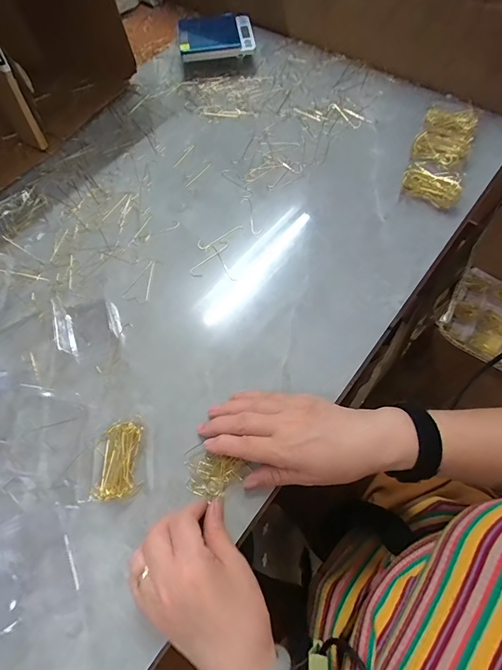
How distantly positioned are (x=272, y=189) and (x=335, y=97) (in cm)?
23.4

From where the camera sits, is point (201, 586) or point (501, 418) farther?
point (501, 418)

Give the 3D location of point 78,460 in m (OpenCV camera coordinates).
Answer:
(-0.166, 0.121, 0.354)

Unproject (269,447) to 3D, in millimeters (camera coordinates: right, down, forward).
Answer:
(16, 95, 310)

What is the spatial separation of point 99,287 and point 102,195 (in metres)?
0.16

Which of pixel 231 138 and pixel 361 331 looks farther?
pixel 231 138

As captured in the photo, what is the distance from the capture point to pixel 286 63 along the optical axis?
66.2cm

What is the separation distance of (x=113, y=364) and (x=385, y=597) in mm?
334

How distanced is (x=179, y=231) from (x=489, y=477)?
431 millimetres

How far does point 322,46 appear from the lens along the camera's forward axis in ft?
2.30

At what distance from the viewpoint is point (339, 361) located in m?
0.40

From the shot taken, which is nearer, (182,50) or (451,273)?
(182,50)

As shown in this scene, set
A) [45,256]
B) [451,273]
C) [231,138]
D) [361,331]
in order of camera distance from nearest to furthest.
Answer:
1. [361,331]
2. [45,256]
3. [231,138]
4. [451,273]

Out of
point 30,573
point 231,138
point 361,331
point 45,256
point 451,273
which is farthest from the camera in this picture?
point 451,273

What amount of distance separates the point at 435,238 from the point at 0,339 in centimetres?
53.7

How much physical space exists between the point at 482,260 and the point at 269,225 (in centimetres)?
54.8

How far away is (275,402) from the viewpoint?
340 millimetres

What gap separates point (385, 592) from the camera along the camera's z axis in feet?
1.01

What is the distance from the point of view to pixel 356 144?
0.55 meters

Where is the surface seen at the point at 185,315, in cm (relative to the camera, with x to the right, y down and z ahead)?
(-7.5, -2.2, 42.1)

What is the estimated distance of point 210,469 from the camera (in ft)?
1.13

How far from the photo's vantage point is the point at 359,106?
0.60 meters

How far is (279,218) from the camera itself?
0.48 meters
